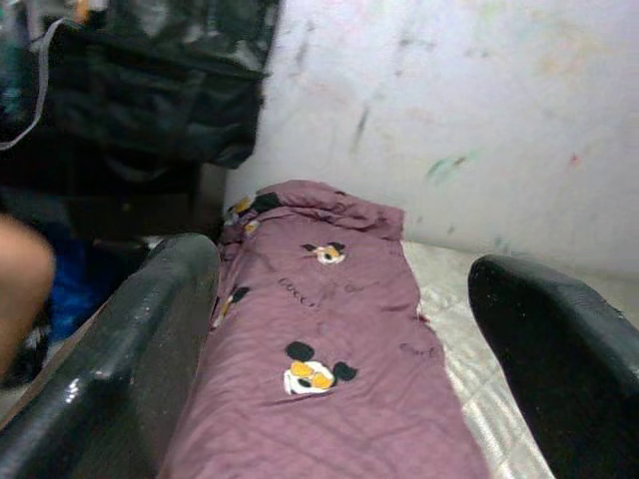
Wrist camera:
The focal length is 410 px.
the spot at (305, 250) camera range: 112.1 centimetres.
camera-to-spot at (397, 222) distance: 130.4 centimetres.
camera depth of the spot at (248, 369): 69.5 centimetres.
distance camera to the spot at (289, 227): 124.0 centimetres.
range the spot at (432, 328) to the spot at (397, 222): 44.0 centimetres.
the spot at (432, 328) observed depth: 95.3 centimetres.
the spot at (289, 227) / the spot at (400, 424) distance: 72.1 centimetres.
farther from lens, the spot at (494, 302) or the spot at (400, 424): The spot at (400, 424).
